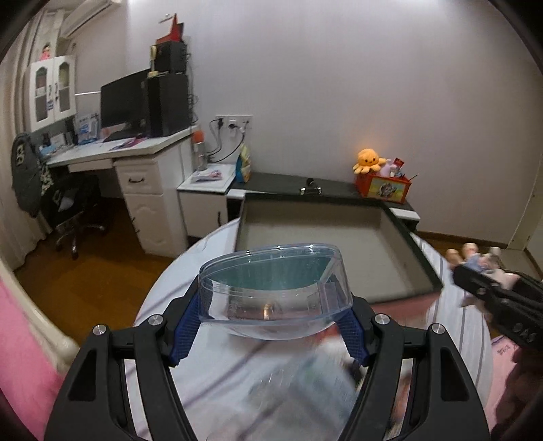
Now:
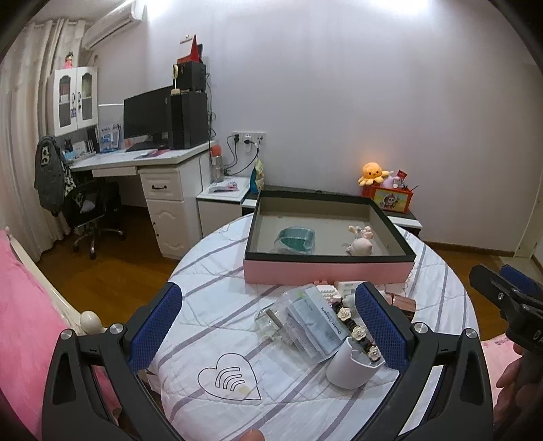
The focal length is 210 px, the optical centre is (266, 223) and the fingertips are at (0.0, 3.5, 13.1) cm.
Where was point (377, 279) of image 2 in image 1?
[397, 314]
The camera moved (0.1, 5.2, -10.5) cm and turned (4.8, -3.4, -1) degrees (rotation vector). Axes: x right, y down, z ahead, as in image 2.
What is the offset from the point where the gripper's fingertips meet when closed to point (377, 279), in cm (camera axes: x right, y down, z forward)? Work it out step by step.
Match in image 1: (397, 314)
Lens distortion: too large to triangulate
Depth by eye ≈ 29.8 cm
Right of the camera ≈ 18.1 cm
Down from the camera ≈ 9.1 cm
From the fingertips = (right, down, depth) − fingertips = (18.1, 9.1, 29.8) − (0.0, 3.5, 13.1) = (18.1, 5.6, 16.7) cm
Between the fingers? no
